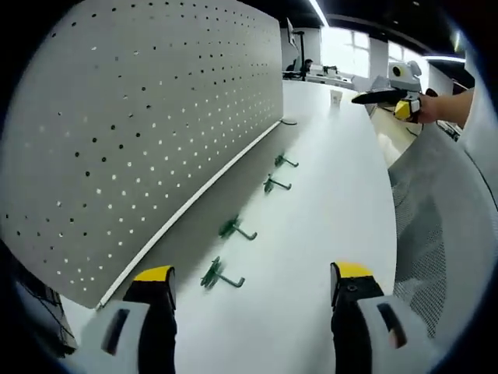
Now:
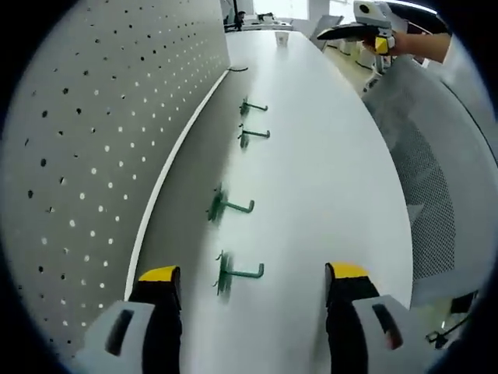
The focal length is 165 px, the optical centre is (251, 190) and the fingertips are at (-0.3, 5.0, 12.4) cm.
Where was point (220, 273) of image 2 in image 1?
[209, 270]
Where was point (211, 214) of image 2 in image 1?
[222, 232]
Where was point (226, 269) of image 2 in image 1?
[216, 271]
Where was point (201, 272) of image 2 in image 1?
[197, 269]
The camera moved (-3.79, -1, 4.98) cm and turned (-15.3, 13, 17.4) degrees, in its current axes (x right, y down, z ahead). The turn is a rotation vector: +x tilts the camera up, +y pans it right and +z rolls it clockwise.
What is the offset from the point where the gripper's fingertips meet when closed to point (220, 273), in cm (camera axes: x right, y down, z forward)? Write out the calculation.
Match in image 1: (209, 270)
Lens distortion: too large to triangulate
Depth: about 13.9 cm
Right of the camera: about -2.9 cm
Down from the camera: about 7.7 cm
From the fingertips = (right, down, depth) - fingertips = (-2.9, 7.7, 13.9) - (-0.3, 5.0, 12.4) = (-2.6, 2.7, 1.5) cm
Would closing now pinch that exact spot? no
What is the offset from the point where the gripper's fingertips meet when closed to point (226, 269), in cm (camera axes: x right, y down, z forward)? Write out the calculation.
Match in image 1: (216, 271)
Lens distortion: too large to triangulate
Depth: about 15.0 cm
Right of the camera: about -2.5 cm
Down from the camera: about 7.8 cm
From the fingertips = (right, down, depth) - fingertips = (-2.5, 7.8, 15.0) - (-0.3, 5.0, 12.4) = (-2.2, 2.8, 2.6) cm
Would closing now pinch that exact spot? no
